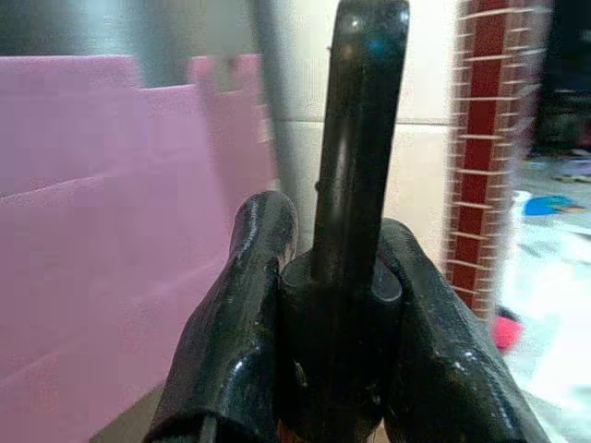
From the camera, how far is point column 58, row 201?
about 39.1 centimeters
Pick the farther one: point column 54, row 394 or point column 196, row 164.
point column 196, row 164
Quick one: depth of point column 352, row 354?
about 6.2 centimeters
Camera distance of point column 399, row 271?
about 6.9 centimeters
